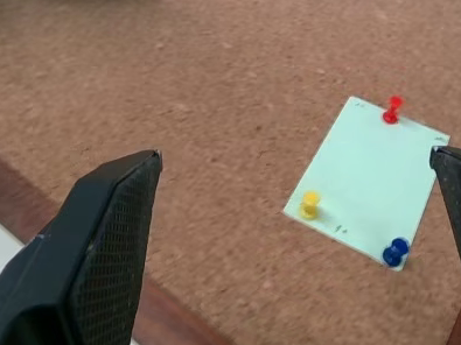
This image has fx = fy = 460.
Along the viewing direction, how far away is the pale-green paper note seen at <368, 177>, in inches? 7.9 inches
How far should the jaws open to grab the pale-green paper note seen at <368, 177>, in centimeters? 5.1 centimeters
